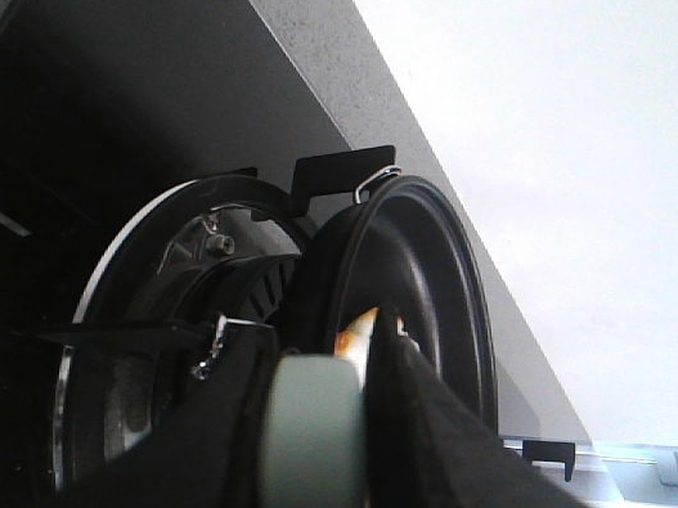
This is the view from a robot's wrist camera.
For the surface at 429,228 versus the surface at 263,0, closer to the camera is the surface at 429,228.
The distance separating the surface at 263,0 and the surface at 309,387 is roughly 27.2 cm.
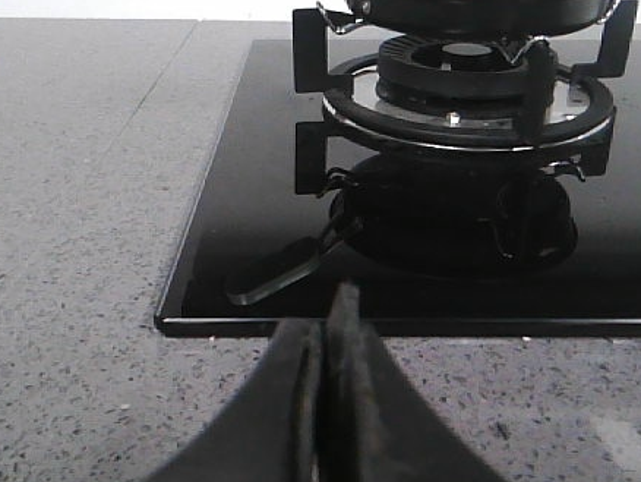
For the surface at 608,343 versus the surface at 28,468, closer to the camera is the surface at 28,468.
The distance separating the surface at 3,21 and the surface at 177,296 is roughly 54.6 cm.
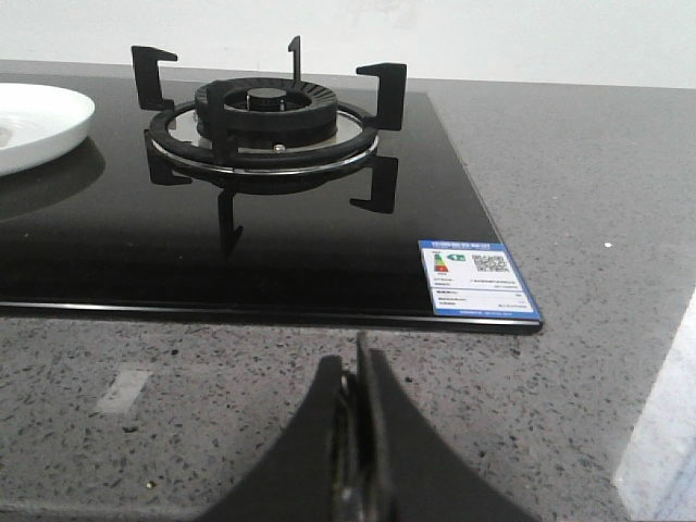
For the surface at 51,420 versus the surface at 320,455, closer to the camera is the surface at 320,455.
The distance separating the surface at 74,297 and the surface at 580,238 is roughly 27.0 cm.
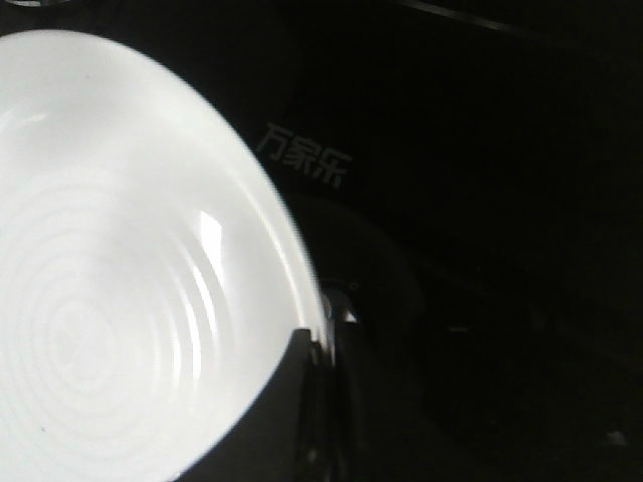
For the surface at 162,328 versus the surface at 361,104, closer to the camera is the surface at 162,328.
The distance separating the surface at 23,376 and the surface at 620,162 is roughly 20.9 cm.
